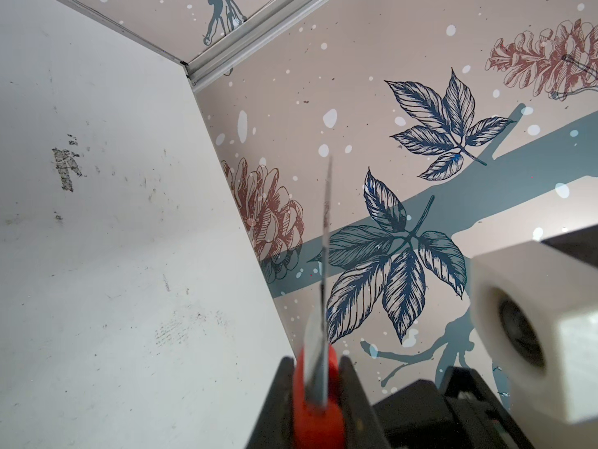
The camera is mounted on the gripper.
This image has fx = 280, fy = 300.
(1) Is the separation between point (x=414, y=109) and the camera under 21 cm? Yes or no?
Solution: no
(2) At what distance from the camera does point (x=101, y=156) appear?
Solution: The z-distance from the camera to point (x=101, y=156) is 34.3 cm.
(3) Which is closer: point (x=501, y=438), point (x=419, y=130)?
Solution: Comparing point (x=501, y=438) and point (x=419, y=130), the smaller distance from the camera belongs to point (x=501, y=438).
